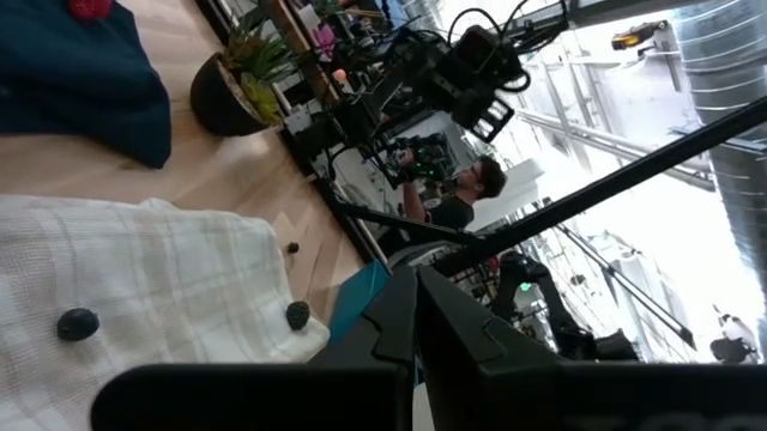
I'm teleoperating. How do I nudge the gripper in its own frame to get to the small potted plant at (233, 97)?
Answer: You'd move 18.8 cm left, 3.6 cm up and 37.0 cm forward.
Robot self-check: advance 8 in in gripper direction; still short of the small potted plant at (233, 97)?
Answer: Yes
